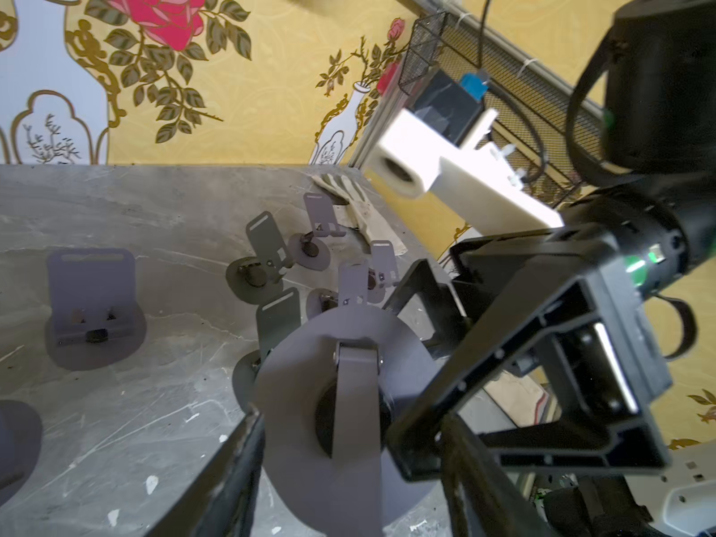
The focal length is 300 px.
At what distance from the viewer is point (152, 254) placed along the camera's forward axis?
1.288 feet

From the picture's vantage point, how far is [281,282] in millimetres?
476

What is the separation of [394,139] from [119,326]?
314mm

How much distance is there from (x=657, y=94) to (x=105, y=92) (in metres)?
0.573

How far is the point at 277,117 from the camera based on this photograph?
2.026ft

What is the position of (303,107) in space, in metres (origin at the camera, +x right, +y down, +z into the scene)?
(-0.120, -0.330, 0.641)

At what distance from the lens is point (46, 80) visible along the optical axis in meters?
0.352

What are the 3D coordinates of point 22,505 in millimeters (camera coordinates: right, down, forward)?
(-254, 168, 221)

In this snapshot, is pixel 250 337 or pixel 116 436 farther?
pixel 250 337

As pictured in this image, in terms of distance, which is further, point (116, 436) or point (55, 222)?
point (55, 222)

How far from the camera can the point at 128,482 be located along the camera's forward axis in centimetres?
25.7

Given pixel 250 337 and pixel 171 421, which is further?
pixel 250 337

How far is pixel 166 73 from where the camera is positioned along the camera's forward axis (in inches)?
16.99

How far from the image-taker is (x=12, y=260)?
30.7cm

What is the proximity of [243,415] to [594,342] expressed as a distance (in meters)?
0.338

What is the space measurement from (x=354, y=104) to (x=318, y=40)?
7.82 inches

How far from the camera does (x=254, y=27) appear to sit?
0.465 m

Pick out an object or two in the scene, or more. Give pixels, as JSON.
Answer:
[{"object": "phone stand", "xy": [322, 372]}]
